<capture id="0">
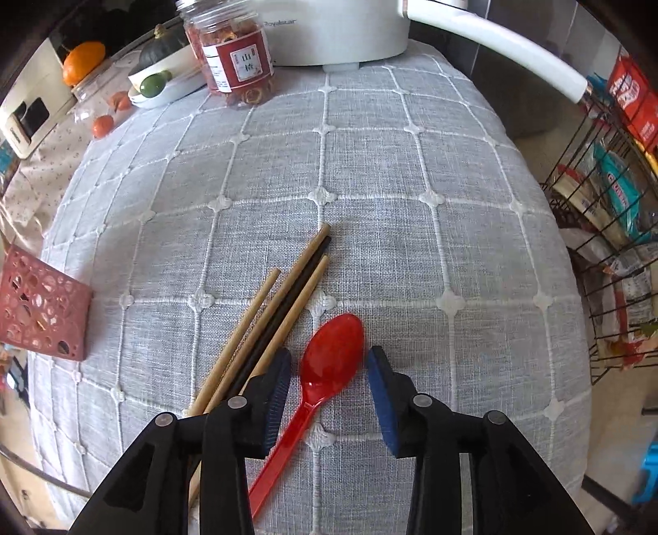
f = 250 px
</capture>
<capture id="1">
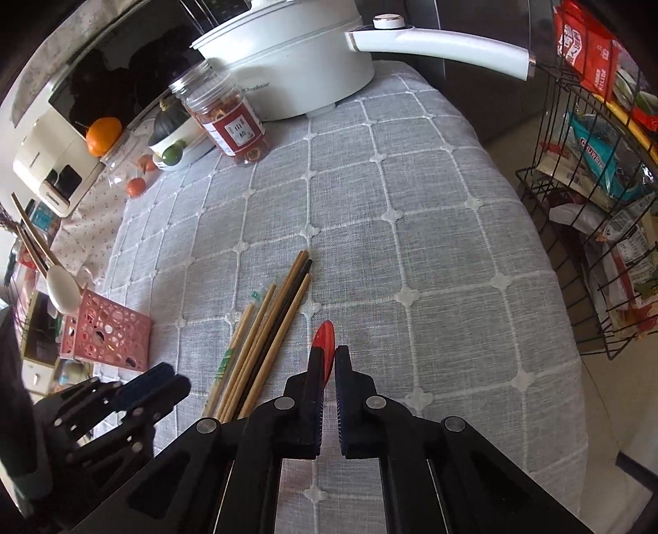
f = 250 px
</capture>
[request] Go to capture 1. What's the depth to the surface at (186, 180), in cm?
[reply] 32.2
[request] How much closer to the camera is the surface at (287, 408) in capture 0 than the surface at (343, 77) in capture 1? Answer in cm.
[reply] 11.7
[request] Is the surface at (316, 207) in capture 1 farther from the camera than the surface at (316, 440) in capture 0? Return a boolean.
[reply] true
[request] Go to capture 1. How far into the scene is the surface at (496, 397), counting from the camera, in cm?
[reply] 12.4
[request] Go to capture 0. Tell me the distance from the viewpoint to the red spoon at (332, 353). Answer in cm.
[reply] 11.4
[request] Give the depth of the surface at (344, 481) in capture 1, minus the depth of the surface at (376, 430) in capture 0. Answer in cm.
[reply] 2.2
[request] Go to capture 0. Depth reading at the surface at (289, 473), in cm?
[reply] 10.6
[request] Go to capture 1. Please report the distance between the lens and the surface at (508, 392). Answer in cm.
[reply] 12.2
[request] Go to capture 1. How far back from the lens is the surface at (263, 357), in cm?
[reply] 18.2
